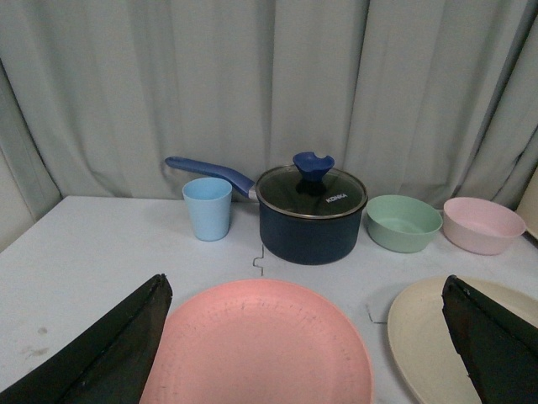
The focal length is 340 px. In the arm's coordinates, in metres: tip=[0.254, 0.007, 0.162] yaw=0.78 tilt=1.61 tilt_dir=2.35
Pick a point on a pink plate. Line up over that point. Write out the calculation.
Pink plate: at (259, 345)
Spot straight below the gripper: below the image
Gap right in the image ≈ -0.010 m
Gap up in the image ≈ 0.182 m
Image right, in the arm's axes = (cos(yaw), sin(yaw)) = (cos(0.78), sin(0.78)) = (0.711, 0.703)
Image up, in the arm's axes = (-sin(yaw), cos(yaw)) = (-0.703, 0.711)
Move = gap right · image right + gap up · image up = -0.010 · (0.711, 0.703) + 0.182 · (-0.703, 0.711) = (-0.135, 0.122) m
New position = tip + move = (0.254, 0.007) + (-0.135, 0.122) = (0.119, 0.129) m
Length of the move = √((-0.135)² + 0.122²) = 0.182 m
Lined up to begin with (within 0.02 m)? 0.182 ≥ 0.02, so no
